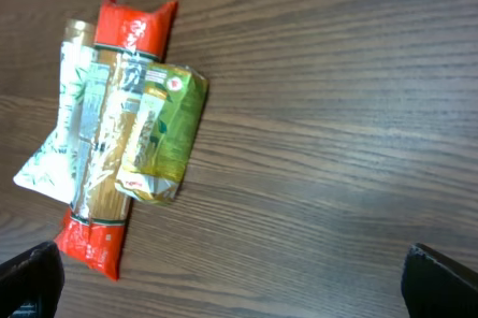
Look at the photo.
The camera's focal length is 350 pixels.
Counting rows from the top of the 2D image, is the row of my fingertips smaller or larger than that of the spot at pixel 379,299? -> smaller
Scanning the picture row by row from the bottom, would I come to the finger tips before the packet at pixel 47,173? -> yes
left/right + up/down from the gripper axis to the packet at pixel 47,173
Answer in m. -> left 0.219 meters / down 0.141 meters
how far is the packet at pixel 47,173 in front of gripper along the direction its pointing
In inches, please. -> 11.0 inches
